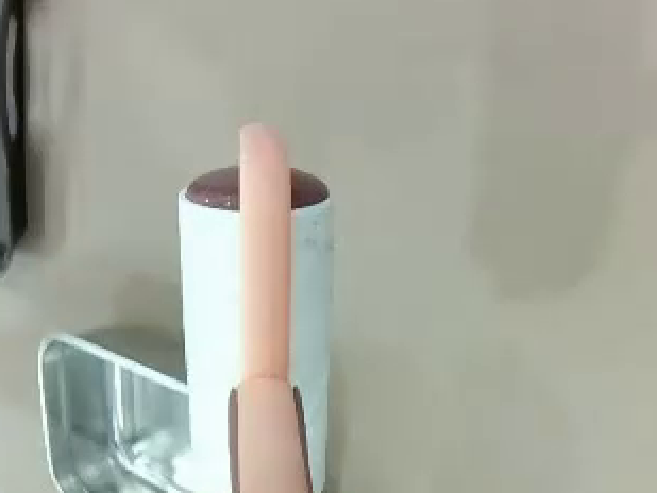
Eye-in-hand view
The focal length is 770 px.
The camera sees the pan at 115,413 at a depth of 502 mm.
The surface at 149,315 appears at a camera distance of 469 mm.
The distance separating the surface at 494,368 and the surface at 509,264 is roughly 48 mm.
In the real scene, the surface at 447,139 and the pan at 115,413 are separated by 305 mm, point to point.
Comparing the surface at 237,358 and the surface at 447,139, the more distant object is the surface at 447,139.
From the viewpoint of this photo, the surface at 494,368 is 337 mm away.
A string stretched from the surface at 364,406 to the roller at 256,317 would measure 218 mm.
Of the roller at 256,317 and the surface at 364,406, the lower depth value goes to the roller at 256,317.
